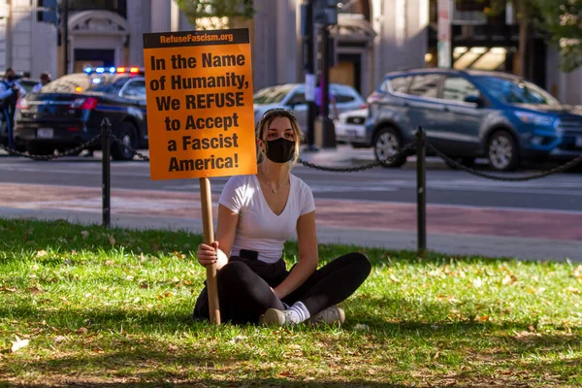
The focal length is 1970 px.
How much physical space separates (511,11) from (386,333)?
67332 mm

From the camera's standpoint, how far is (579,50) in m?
54.6

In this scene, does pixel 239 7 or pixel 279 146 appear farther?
pixel 239 7

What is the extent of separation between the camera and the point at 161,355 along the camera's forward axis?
8.77 meters

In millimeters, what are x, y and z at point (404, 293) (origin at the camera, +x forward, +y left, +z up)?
(12462, -714, -628)

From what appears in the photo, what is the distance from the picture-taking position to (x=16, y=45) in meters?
62.8

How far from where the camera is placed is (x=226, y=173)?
31.4ft

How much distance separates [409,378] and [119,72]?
28965mm

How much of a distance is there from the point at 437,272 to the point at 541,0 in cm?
3788

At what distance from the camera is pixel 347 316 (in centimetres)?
1099

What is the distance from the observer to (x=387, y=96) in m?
36.1

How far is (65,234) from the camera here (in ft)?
50.9

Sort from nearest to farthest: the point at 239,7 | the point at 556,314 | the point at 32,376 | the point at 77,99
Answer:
the point at 32,376, the point at 556,314, the point at 77,99, the point at 239,7

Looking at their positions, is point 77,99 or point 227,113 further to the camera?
point 77,99

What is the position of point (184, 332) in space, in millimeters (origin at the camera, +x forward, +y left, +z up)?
(9552, 515, -670)

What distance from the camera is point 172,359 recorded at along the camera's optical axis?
8.67 meters

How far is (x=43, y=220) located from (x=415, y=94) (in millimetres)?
18465

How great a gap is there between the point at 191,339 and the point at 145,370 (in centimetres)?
104

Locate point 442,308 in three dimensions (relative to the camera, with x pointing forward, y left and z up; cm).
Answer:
(1170, -90, -68)

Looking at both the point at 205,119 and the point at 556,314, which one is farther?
the point at 556,314

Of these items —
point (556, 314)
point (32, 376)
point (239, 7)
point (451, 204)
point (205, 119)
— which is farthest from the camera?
point (239, 7)

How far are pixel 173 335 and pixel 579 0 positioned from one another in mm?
41027

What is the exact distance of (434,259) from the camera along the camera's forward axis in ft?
50.5
